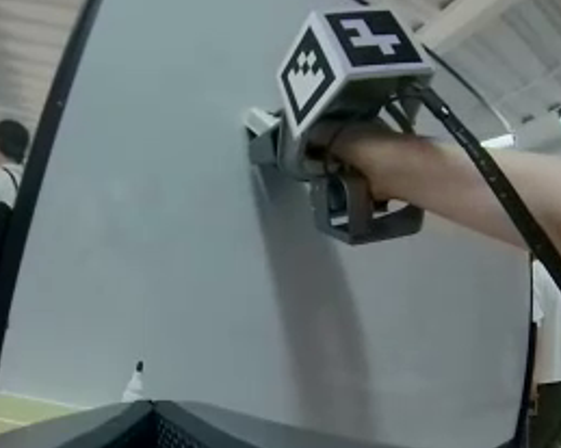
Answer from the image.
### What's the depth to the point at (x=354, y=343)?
41.1 centimeters

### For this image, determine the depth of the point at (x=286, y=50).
44.9 centimeters

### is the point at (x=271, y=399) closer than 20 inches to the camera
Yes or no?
Yes

